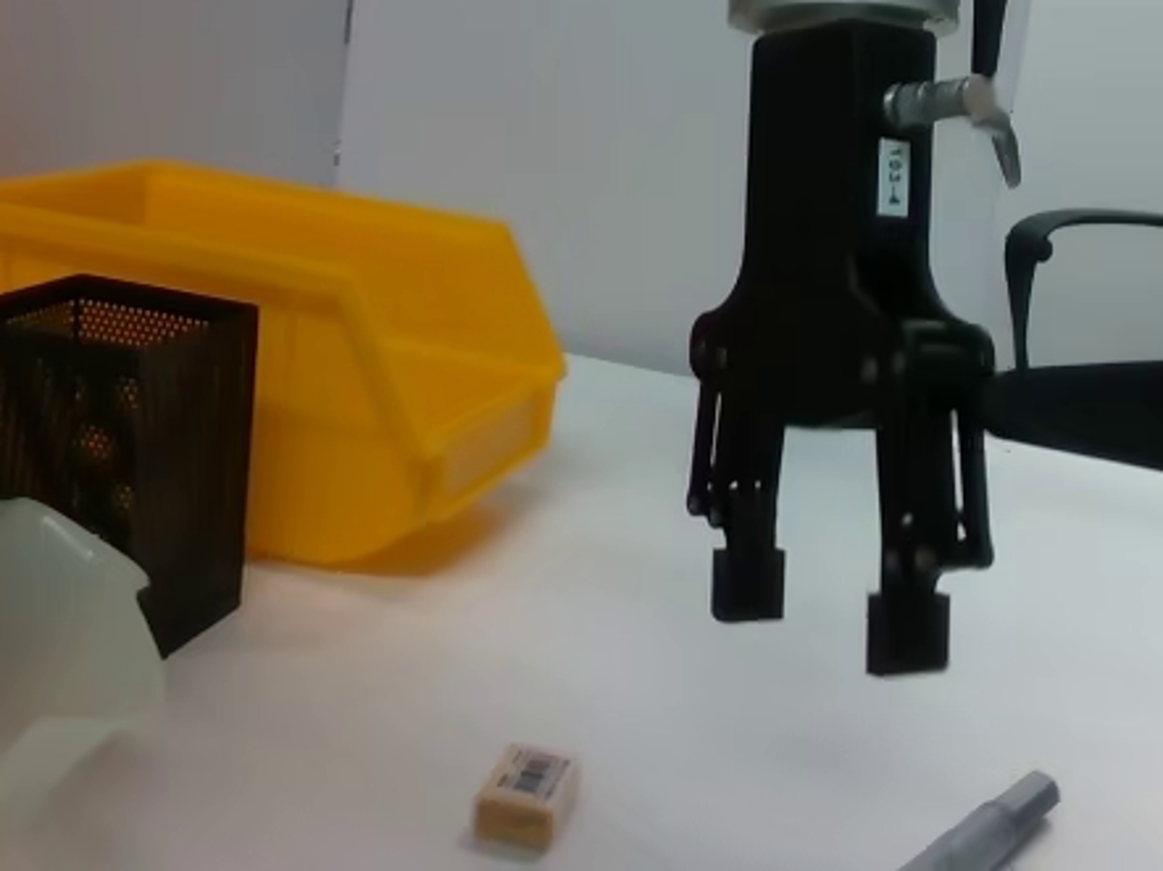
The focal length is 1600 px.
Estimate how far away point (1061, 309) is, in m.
2.57
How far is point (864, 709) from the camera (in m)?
0.54
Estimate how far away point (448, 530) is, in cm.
65.4
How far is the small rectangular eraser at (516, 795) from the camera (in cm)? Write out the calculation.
Real size ≈ 2.2 cm
Endpoints: (486, 782), (558, 814)
Apparent size = √((558 − 486)² + (814 − 782)²) = 79 px
Distance = focal length × real size / apparent size = 1600 × 2.2 / 79 = 44.6 cm
